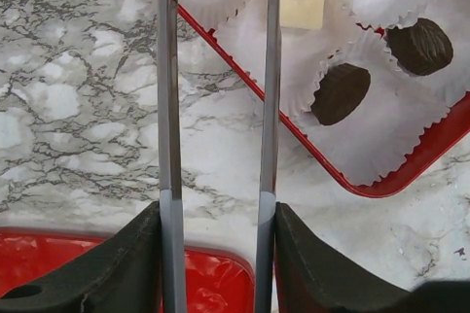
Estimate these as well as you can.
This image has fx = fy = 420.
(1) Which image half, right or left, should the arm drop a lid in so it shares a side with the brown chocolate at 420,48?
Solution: Right.
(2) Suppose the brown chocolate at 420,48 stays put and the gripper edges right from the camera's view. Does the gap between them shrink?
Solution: Yes.
